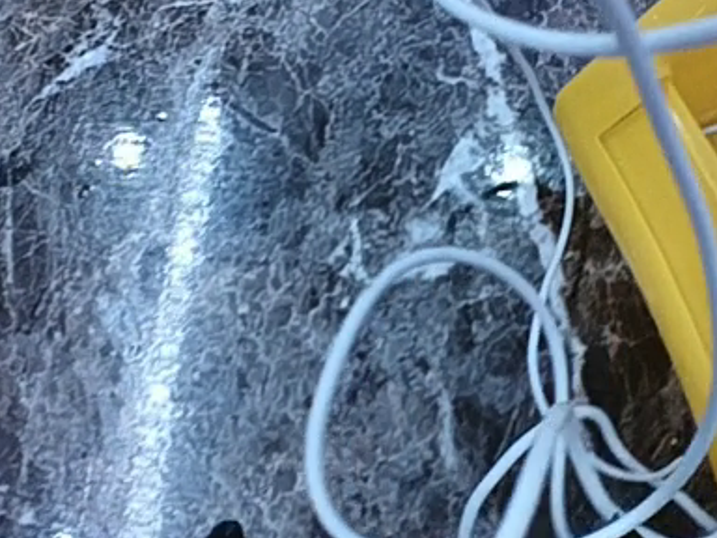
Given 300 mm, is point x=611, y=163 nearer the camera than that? Yes
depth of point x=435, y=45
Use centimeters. Approx. 17.4 cm
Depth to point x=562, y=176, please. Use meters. Approx. 0.160 m
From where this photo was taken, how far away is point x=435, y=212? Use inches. Approx. 6.3 in
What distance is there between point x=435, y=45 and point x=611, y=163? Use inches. Approx. 2.8 in
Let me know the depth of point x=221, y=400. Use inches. Approx. 6.0 in
